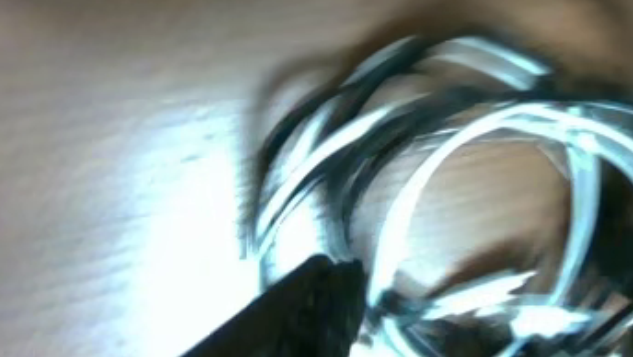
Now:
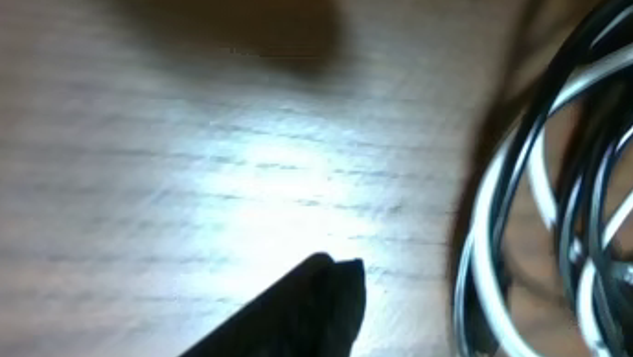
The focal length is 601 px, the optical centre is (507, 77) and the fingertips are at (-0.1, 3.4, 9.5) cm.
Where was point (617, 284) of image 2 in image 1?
[419, 321]
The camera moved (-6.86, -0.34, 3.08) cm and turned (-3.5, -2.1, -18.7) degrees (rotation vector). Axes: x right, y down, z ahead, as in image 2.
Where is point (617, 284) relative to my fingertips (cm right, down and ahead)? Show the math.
Same point in image 1: (419, 321)
Lens distortion: small
With the camera's turn undone = (419, 321) rotated by (3.5, 2.1, 18.7) degrees = (377, 242)
Disparity in x = 377 - 617 = -240 px
Pixels from centre = 377 - 507 = -130 px
Depth = (focal length * move right - pixels from centre * move ahead) / disparity = (601 * (-6.86) - (-130) * 3.08) / (-240) = (-4122.86 - (-400.4)) / (-240) = -3722.46 / (-240) = 15.5 cm
Right of the camera = (x - centre x) * depth / focal length = (617 - 507) * 15.5 / 601 = 2.8 cm
Down from the camera = (y - centre y) * depth / focal length = (284 - 77) * 15.5 / 601 = 5.3 cm
Offset = (right, down, depth) - fingertips = (2.8, 5.3, 15.5) - (-0.1, 3.4, 9.5) = (2.9, 1.9, 6.0) cm
Would closing now pinch that exact spot? no
